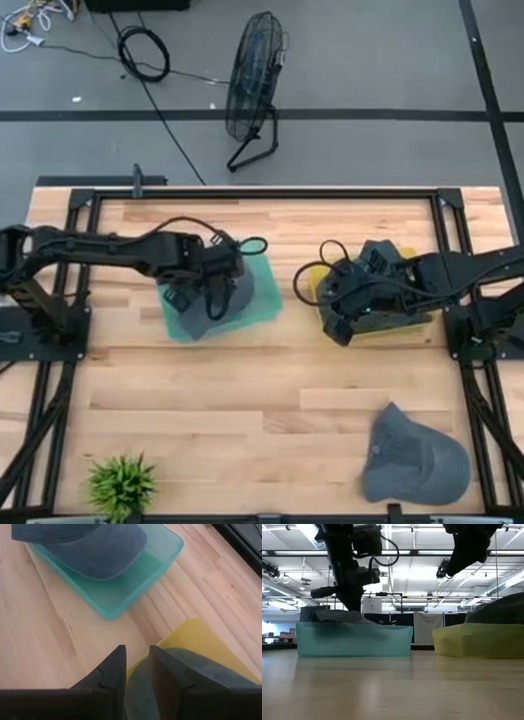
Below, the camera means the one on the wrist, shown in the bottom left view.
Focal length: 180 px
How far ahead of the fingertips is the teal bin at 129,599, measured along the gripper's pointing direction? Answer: 0.228 m
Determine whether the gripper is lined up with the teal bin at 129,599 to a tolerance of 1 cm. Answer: nope
